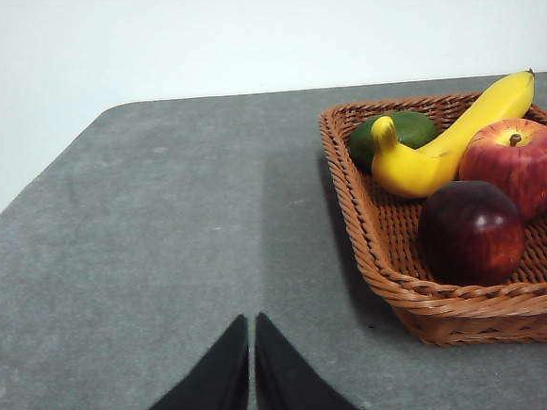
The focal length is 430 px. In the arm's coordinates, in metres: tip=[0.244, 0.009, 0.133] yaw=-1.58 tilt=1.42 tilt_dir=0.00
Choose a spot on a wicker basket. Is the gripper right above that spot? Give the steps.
Wicker basket: pixel (447, 315)
Where the gripper would land: below the image
Gap right in the image: about 0.085 m
Gap up in the image: about 0.062 m
Image right, in the arm's axes = (cos(yaw), sin(yaw)) = (cos(-1.58), sin(-1.58)) = (-0.009, -1.000)
Image up, in the arm's axes = (-sin(yaw), cos(yaw)) = (1.000, -0.009)
Move = gap right * image right + gap up * image up = 0.085 * (-0.009, -1.000) + 0.062 * (1.000, -0.009) = (0.061, -0.086) m
New position = tip + move = (0.244, 0.009) + (0.061, -0.086) = (0.305, -0.077) m
Distance to move = sqrt(0.061^2 + (-0.086)^2) = 0.105 m
Lined up (within 0.02 m)? 0.105 >= 0.02, so no
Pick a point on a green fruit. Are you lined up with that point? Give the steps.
Green fruit: pixel (416, 129)
Where the gripper would land: below the image
Gap right in the image: about 0.143 m
Gap up in the image: about 0.283 m
Image right, in the arm's axes = (cos(yaw), sin(yaw)) = (cos(-1.58), sin(-1.58)) = (-0.009, -1.000)
Image up, in the arm's axes = (-sin(yaw), cos(yaw)) = (1.000, -0.009)
Move = gap right * image right + gap up * image up = 0.143 * (-0.009, -1.000) + 0.283 * (1.000, -0.009) = (0.282, -0.146) m
New position = tip + move = (0.244, 0.009) + (0.282, -0.146) = (0.526, -0.137) m
Distance to move = sqrt(0.282^2 + (-0.146)^2) = 0.318 m
Lined up (within 0.02 m)? 0.318 >= 0.02, so no
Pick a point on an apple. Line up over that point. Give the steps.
Apple: pixel (470, 228)
Where the gripper would land: below the image
Gap right in the image: about 0.122 m
Gap up in the image: about 0.123 m
Image right, in the arm's axes = (cos(yaw), sin(yaw)) = (cos(-1.58), sin(-1.58)) = (-0.009, -1.000)
Image up, in the arm's axes = (-sin(yaw), cos(yaw)) = (1.000, -0.009)
Move = gap right * image right + gap up * image up = 0.122 * (-0.009, -1.000) + 0.123 * (1.000, -0.009) = (0.122, -0.123) m
New position = tip + move = (0.244, 0.009) + (0.122, -0.123) = (0.366, -0.114) m
Distance to move = sqrt(0.122^2 + (-0.123)^2) = 0.173 m
Already lined up (within 0.02 m)? 0.173 >= 0.02, so no
